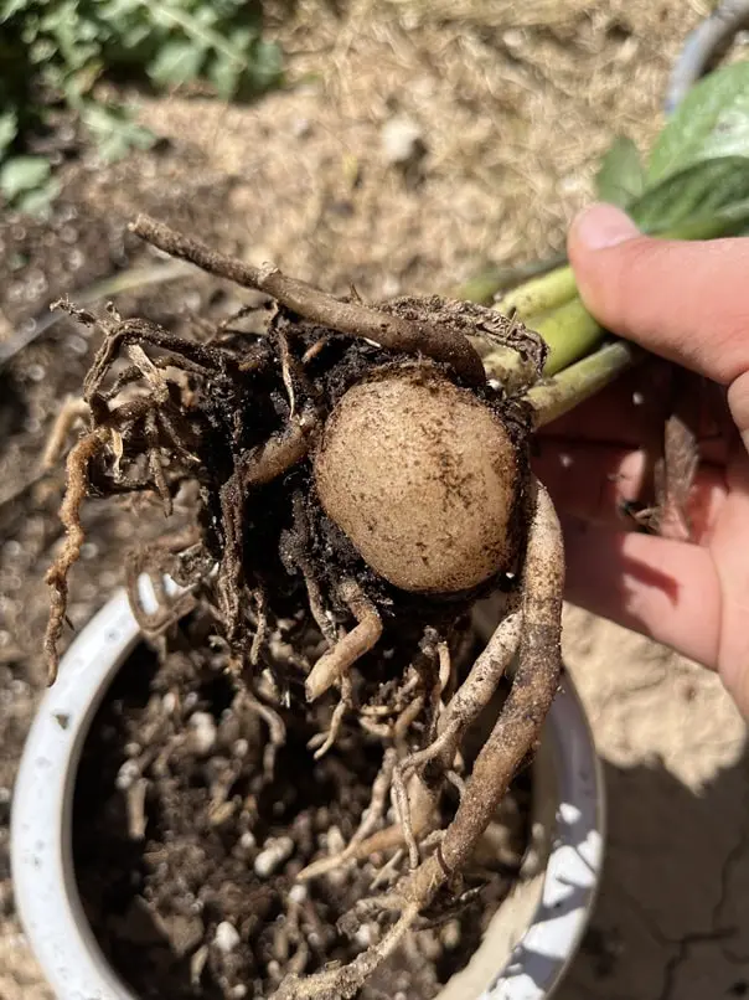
Prompt: distance from the plant root at (321, 304) to the spot at pixel (232, 745) in cm? Reply in plain English.
Response: The vector from the plant root at (321, 304) to the spot at pixel (232, 745) has a length of 10.2 centimetres.

Prompt: Camera distance of the plant root at (321, 304) in cm? Reply in plain English.
Response: The plant root at (321, 304) appears at a camera distance of 22.4 centimetres.

Prompt: Give me the depth of the spot at pixel (232, 745). Report lengths in cm. Reply in plain English.
Response: From where the picture was taken, the spot at pixel (232, 745) is about 28.0 centimetres away.

Prompt: Please tell me the depth of the spot at pixel (368, 385) as seen from the camera. Report lengths in cm. Reply in plain English.
Response: The spot at pixel (368, 385) appears at a camera distance of 23.1 centimetres.

Prompt: Judging from the image, how far is the spot at pixel (368, 385) from the spot at pixel (670, 264) in cm? Reply in plain English.
Response: The spot at pixel (368, 385) and the spot at pixel (670, 264) sit about 7.0 centimetres from each other.

